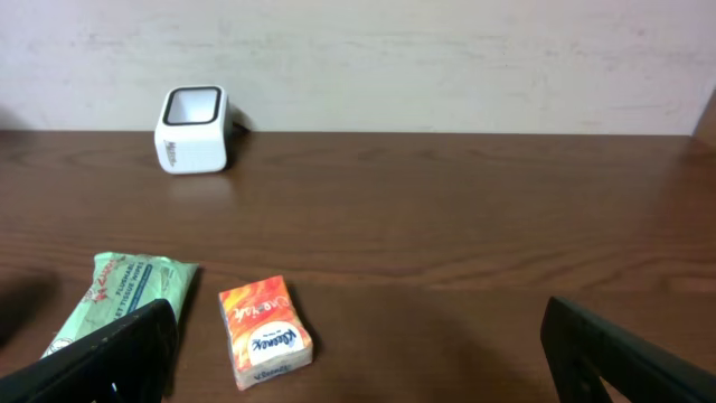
Input: checking depth order, point column 492, row 369 or point column 208, row 69 nearer the camera?
A. point column 492, row 369
B. point column 208, row 69
Output: A
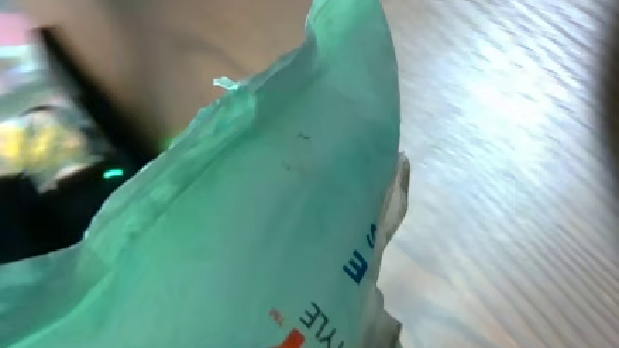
Input: checking depth order, point column 100, row 61 or point column 293, row 328 nearer the camera?
A. point column 293, row 328
B. point column 100, row 61
Output: A
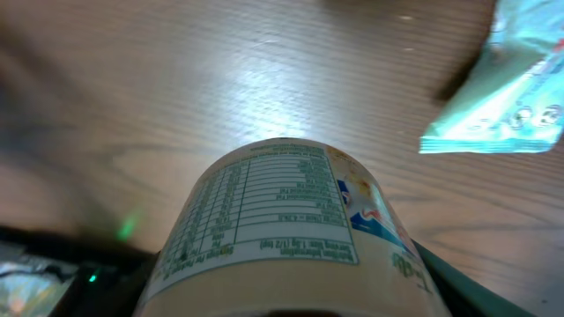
Input: checking depth order, point column 210, row 71 or point column 470, row 224 nearer the camera?
A. point column 470, row 224
B. point column 210, row 71
Output: B
